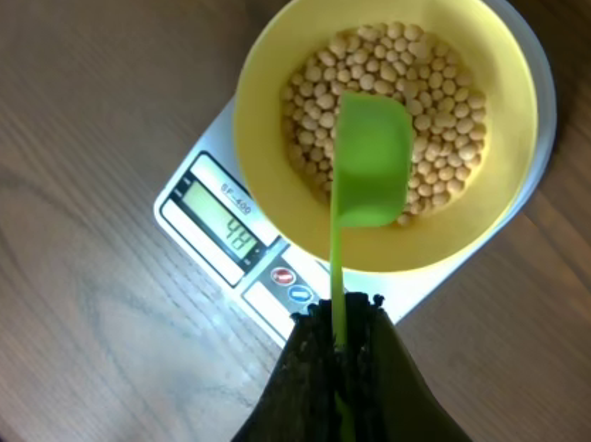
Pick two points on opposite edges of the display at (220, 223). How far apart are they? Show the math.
Actual size ~ 5.1 cm
Endpoints: (187, 191), (249, 250)
Size in pixels = sqrt((249 - 187)**2 + (250 - 191)**2) = 86 px
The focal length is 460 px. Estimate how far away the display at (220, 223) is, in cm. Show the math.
Depth = focal length * actual size / size in pixels = 460 * 5.1 / 86 = 27.3 cm
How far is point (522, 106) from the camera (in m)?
0.17
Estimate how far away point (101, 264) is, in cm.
31.9
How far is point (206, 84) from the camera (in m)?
0.28
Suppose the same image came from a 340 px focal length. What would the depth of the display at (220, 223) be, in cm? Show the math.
Depth = focal length * actual size / size in pixels = 340 * 5.1 / 86 = 20.2 cm
